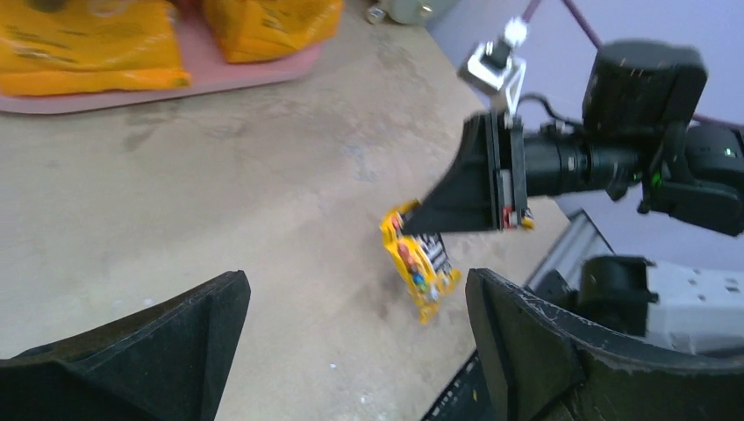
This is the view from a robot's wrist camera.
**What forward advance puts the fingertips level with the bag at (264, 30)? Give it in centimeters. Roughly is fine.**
30 centimeters

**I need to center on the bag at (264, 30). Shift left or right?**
left

